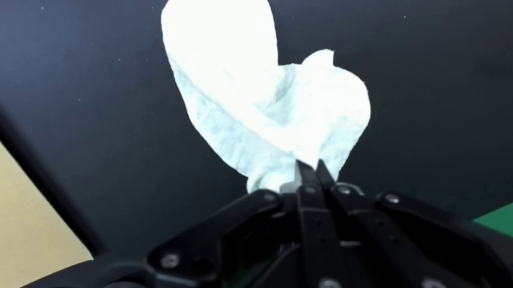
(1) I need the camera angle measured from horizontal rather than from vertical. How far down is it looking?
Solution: 72 degrees
